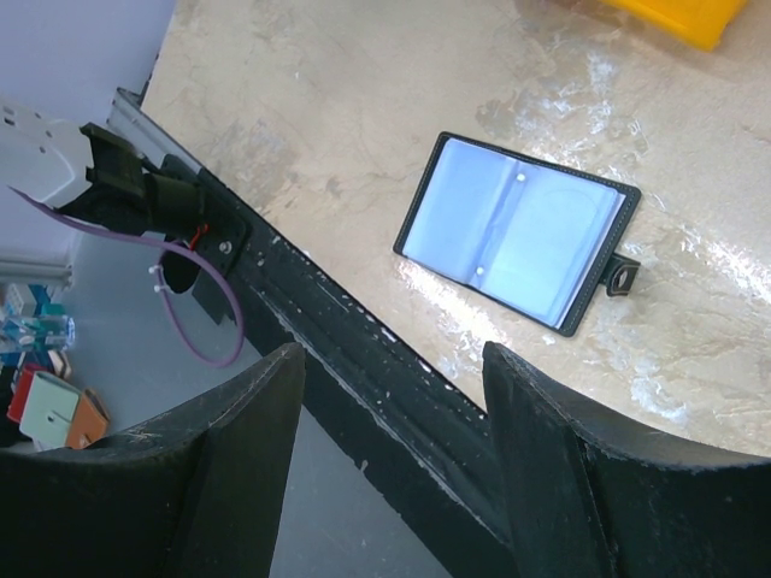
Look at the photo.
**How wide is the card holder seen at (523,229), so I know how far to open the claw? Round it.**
around 10 centimetres

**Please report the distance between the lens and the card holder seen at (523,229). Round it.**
around 33 centimetres

